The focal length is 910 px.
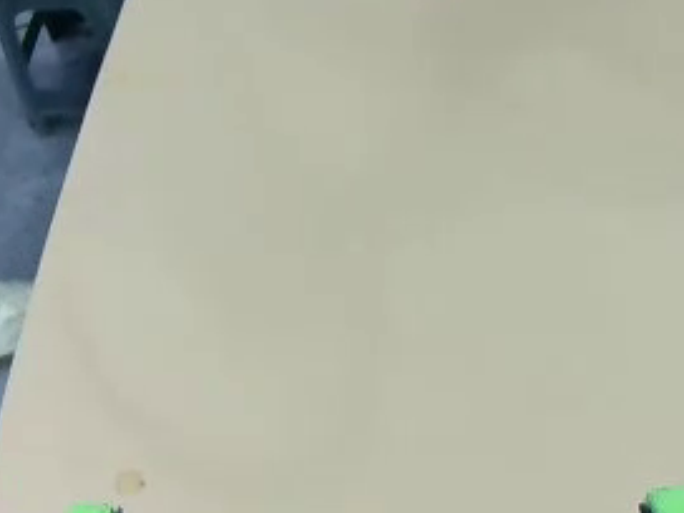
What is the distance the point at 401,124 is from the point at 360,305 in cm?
15.4

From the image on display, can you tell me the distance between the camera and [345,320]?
59.7 centimetres

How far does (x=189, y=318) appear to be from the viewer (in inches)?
24.01

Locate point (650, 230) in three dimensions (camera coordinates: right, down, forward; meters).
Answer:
(0.214, -0.019, 0.612)

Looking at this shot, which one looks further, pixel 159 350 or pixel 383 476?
pixel 159 350

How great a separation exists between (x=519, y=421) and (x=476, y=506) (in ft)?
0.200

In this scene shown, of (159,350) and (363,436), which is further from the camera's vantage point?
(159,350)

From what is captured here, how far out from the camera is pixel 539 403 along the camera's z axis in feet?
1.821

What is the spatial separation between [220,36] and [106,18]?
3.144 feet

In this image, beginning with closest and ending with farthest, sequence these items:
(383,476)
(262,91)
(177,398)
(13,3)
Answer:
1. (383,476)
2. (177,398)
3. (262,91)
4. (13,3)

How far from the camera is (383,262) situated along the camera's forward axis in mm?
617

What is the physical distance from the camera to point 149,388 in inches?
23.07

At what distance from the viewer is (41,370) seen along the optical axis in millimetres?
600

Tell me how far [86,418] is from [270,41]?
33.8 centimetres

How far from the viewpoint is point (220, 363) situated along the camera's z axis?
59.1 cm

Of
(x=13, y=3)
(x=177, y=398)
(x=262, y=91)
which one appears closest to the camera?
(x=177, y=398)

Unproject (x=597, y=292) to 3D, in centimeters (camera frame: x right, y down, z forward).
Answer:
(16.9, 2.4, 59.0)

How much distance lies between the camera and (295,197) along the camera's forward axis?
651mm

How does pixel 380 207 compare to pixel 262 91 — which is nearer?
pixel 380 207

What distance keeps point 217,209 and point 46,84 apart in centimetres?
139.8

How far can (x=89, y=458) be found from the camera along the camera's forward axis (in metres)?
0.564

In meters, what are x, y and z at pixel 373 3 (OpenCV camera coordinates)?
(0.025, -0.212, 0.746)

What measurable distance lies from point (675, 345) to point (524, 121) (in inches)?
8.09
